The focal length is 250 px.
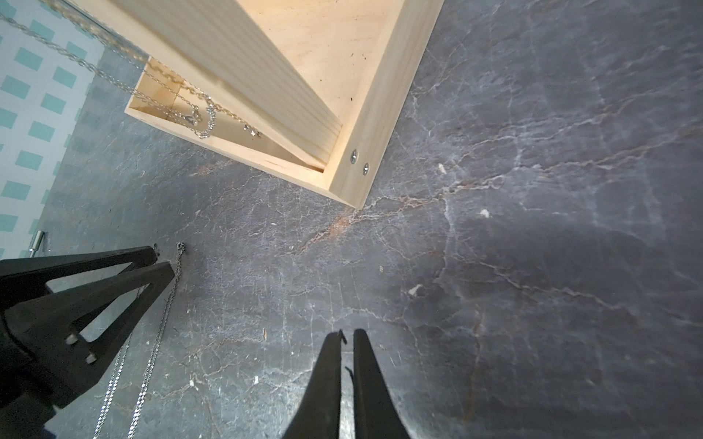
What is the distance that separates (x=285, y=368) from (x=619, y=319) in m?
0.155

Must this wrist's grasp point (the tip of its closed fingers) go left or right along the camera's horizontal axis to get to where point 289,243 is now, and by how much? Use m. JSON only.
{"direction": "left", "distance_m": 0.039}

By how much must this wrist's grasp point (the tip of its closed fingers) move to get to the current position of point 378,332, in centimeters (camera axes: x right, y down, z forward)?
(1.6, 0.7, 3.1)

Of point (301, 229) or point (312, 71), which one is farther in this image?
point (312, 71)

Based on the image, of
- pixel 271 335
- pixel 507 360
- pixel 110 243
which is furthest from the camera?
pixel 110 243

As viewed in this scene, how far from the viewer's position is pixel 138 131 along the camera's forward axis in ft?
1.126

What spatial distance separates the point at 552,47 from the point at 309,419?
17.4cm

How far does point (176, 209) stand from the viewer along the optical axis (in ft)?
0.811

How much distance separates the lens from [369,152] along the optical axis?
13.7cm

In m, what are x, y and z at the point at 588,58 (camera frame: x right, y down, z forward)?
(0.110, -0.065, 0.111)

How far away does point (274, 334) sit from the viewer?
156 mm

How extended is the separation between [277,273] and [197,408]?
10.6cm

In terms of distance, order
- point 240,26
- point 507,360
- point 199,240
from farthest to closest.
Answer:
1. point 199,240
2. point 507,360
3. point 240,26

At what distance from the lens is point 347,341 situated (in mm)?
133

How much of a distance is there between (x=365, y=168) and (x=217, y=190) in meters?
0.152

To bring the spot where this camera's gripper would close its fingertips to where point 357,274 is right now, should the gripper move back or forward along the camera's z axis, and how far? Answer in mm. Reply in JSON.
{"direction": "forward", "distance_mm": 44}

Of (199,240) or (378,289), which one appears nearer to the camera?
(378,289)

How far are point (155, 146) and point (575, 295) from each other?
1.318 ft

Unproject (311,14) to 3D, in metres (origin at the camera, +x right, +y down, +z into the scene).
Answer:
(-0.030, -0.160, 0.214)

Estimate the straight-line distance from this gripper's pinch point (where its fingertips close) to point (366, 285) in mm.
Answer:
44

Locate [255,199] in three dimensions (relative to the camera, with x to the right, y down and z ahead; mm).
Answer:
(-72, -9, 195)

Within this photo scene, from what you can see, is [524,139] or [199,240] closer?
[524,139]

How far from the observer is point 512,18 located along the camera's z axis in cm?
13.2

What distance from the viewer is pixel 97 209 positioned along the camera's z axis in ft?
1.139

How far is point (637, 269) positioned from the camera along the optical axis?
0.089m

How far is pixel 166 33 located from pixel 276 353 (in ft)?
0.502

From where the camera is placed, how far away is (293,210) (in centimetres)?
17.3
